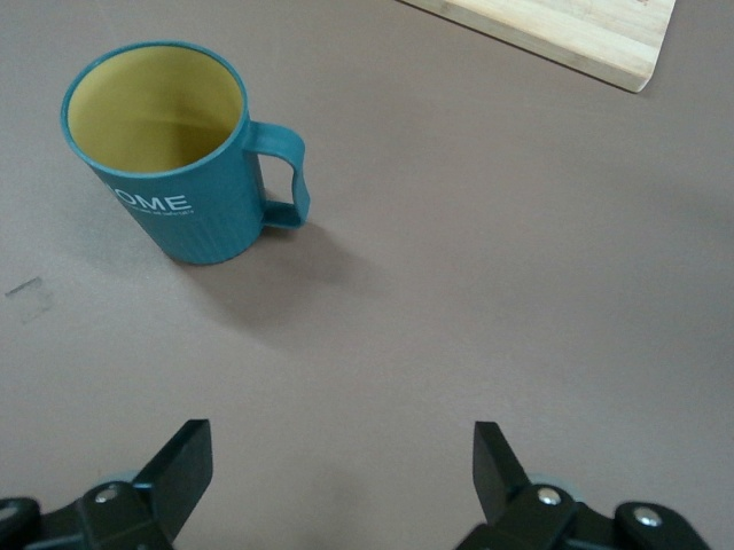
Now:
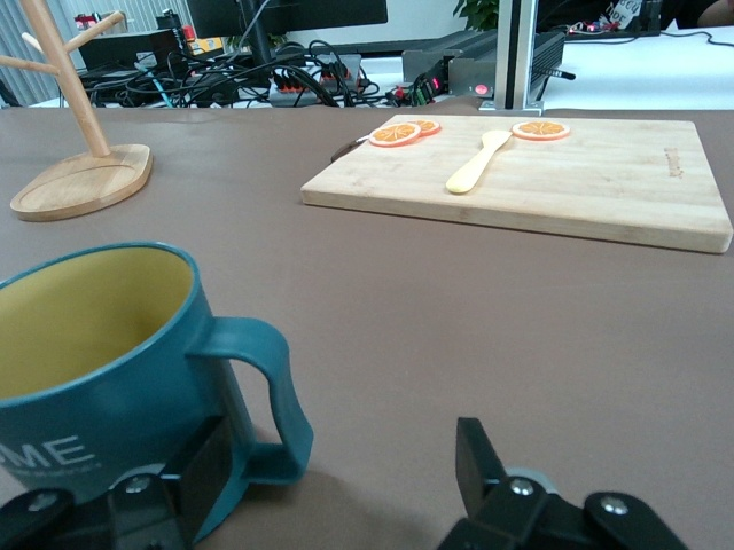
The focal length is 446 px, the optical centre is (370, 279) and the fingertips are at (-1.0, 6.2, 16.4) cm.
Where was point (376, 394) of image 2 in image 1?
[352, 174]
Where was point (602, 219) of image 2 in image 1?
[560, 42]
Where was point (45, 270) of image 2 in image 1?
[112, 59]
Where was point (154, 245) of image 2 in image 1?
[197, 49]
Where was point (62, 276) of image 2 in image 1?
[124, 64]
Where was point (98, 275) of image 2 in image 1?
[150, 66]
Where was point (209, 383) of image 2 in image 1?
[251, 166]
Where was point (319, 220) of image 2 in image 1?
out of view
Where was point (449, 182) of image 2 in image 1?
out of view
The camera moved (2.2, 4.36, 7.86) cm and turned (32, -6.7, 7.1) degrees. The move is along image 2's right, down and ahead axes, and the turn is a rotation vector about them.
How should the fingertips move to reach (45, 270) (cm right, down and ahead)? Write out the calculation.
Match in image 1: (112, 59)
Lens distortion: small
With the camera's turn undone = (112, 59) rotated by (-32, 6.7, -7.1) degrees = (188, 353)
Disparity in x = 188 - 45 = 143 px
Pixels from centre = 188 - 370 = -182 px
Depth = (focal length * move right - pixels from centre * move ahead) / disparity = (446 * 2.2 - (-182) * 7.86) / 143 = (981.2 - (-1430.52)) / 143 = 2411.72 / 143 = 16.9 cm
Right of the camera ~ -12.5 cm
Down from the camera ~ -0.3 cm
Offset = (right, down, depth) - fingertips = (-12.5, -0.3, 16.9) - (-1.0, 6.2, 16.4) = (-11.5, -6.5, 0.5) cm
Would closing now pinch that exact spot? no
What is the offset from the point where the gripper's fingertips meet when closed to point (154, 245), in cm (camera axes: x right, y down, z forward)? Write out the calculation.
Match in image 1: (197, 49)
Lens distortion: small
With the camera's turn undone = (197, 49) rotated by (-32, 6.7, -7.1) degrees = (260, 335)
Disparity in x = 260 - 154 = 106 px
Pixels from centre = 260 - 370 = -110 px
Depth = (focal length * move right - pixels from centre * move ahead) / disparity = (446 * 2.2 - (-110) * 7.86) / 106 = (981.2 - (-864.6)) / 106 = 1845.8 / 106 = 17.4 cm
Right of the camera = (x - centre x) * depth / focal length = (154 - 370) * 17.4 / 446 = -8.4 cm
Down from the camera = (y - centre y) * depth / focal length = (245 - 279) * 17.4 / 446 = -1.3 cm
Offset = (right, down, depth) - fingertips = (-8.4, -1.3, 17.4) - (-1.0, 6.2, 16.4) = (-7.4, -7.5, 1.0) cm
Would closing now pinch that exact spot? no
